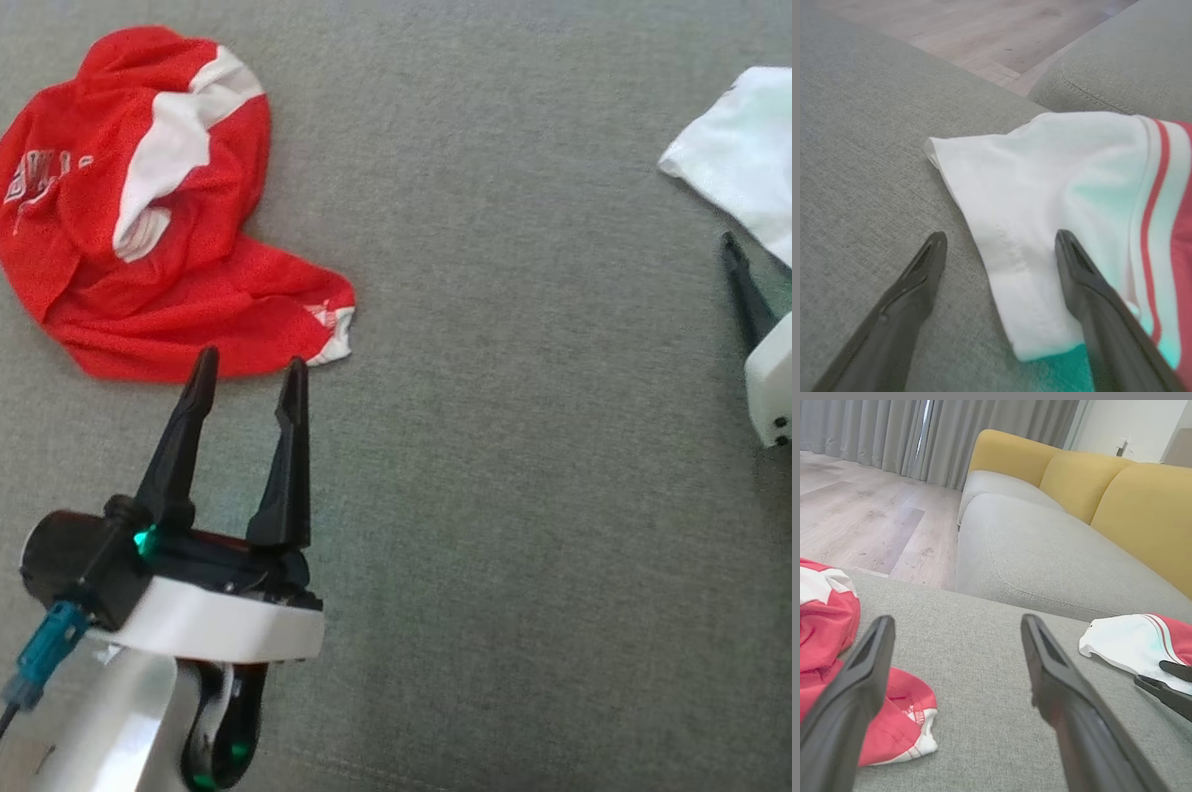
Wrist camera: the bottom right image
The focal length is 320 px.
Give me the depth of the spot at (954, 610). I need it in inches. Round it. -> Roughly 15 in.
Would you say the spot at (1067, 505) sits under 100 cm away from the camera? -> no
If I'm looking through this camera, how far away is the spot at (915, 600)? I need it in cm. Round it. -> 36 cm, roughly.
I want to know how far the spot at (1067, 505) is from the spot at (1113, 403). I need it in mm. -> Around 1147 mm.
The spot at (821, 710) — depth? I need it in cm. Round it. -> Its depth is about 6 cm.
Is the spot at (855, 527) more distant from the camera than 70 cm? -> yes
